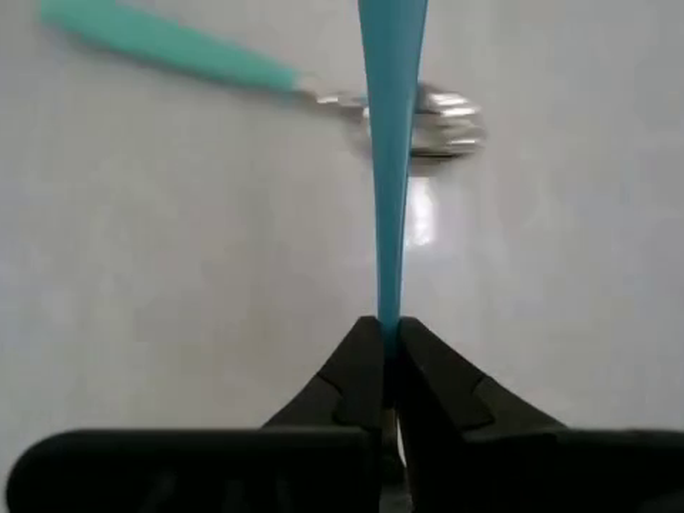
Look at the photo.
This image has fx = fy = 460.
- Is point column 34, row 128 out past 10 centimetres from the camera?
- Yes.
- From where the camera stands, is point column 419, row 118 or point column 466, row 369 closer? Reply in plain English.
- Going with point column 466, row 369.
- What's the distance to point column 516, row 319 from the camera position? Round it. Reply in plain English.
- Estimated at 22 centimetres.
- What distance separates point column 90, row 24 from the camera? Round it. Reply in plain English.
- The depth is 20 centimetres.
- How far is point column 529, row 298 from me, looking through this camera? Round it. Reply in plain English.
- Around 22 centimetres.
- From point column 90, row 24, how far is point column 516, row 319? Round it. Reply in plain English.
- Close to 24 centimetres.
- Camera-to-point column 74, row 234 range? Round it. Reply in plain English.
- Approximately 20 centimetres.
- Q: distance between point column 419, row 118 and point column 34, row 128? Round it. Reply in plain English.
- Approximately 17 centimetres.
